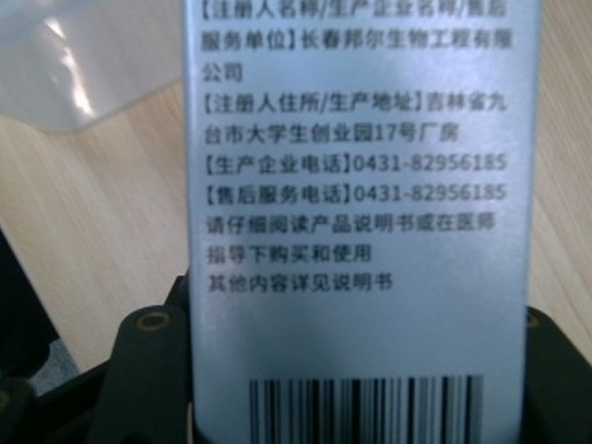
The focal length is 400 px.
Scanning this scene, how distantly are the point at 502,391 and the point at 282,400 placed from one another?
0.034 meters

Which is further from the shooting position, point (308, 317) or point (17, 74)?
point (17, 74)

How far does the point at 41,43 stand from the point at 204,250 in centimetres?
19.9

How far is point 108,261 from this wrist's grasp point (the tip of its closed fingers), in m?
0.130

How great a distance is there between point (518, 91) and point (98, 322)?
0.666 feet

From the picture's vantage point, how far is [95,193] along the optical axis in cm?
19.7

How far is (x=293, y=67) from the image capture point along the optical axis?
0.057 m

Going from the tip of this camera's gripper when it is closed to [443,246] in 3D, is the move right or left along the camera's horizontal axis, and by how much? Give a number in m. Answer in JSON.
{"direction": "right", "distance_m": 0.018}

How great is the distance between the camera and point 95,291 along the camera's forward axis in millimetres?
197

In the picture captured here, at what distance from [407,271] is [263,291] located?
0.022 metres

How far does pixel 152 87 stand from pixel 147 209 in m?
0.061

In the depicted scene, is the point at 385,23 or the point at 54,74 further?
the point at 54,74

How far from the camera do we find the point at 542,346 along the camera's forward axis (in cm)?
7.4

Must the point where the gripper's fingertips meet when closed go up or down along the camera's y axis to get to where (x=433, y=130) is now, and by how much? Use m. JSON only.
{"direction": "up", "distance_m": 0.020}

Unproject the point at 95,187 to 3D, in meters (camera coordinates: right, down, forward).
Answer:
(-0.101, -0.017, 0.197)

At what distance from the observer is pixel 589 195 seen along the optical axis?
0.210 meters

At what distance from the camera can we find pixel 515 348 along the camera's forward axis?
6.3 cm

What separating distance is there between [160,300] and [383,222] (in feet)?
0.544

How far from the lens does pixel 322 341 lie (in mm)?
62

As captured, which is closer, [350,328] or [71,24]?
[350,328]

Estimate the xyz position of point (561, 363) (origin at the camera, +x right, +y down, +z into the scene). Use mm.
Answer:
(45, 24, 70)

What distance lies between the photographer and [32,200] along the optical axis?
0.195 m

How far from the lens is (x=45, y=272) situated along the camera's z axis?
0.642 feet

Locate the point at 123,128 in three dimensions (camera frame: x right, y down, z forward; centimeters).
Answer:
(-8.7, -4.7, 19.7)

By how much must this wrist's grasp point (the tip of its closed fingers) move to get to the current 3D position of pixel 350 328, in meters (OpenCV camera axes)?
(0.005, 0.010, -0.051)
